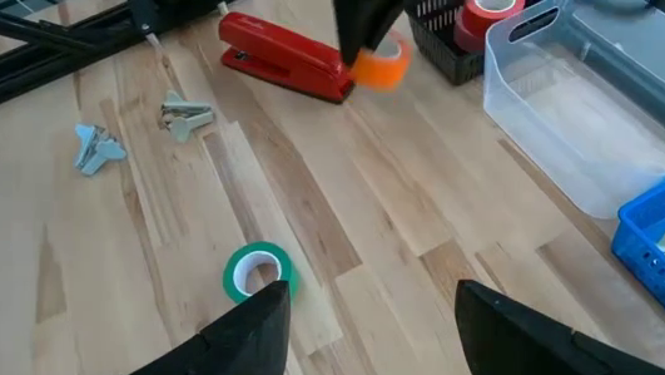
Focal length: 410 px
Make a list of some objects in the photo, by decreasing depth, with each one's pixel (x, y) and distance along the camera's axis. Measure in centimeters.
black plastic basket: [432, 21], 47.2 cm
light blue clip: [180, 117], 46.6 cm
red stapler: [264, 50], 45.9 cm
light blue clip: [98, 147], 45.5 cm
green tape roll: [236, 272], 35.7 cm

